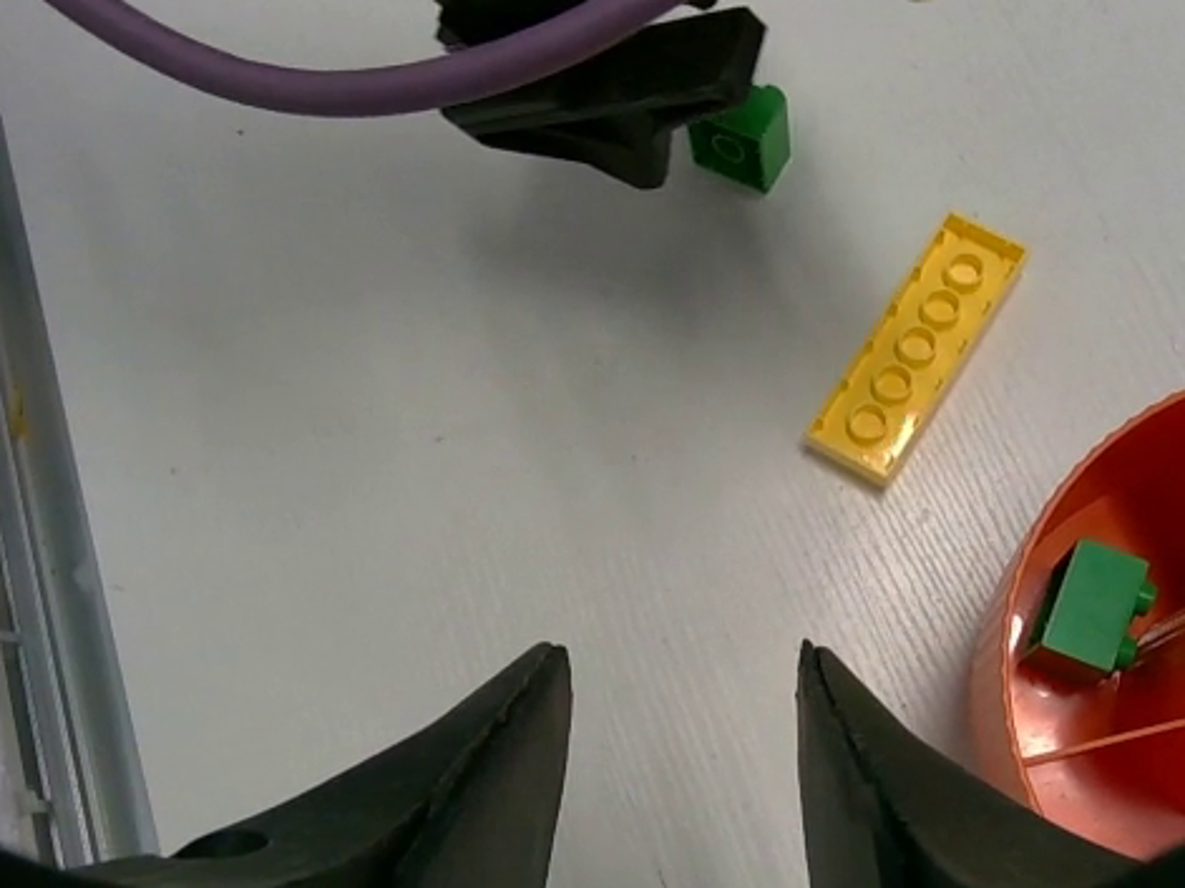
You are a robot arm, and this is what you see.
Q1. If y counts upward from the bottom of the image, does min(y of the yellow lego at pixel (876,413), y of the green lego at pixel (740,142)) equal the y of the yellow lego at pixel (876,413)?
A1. Yes

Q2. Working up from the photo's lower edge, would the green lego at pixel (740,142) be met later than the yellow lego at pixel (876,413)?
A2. Yes

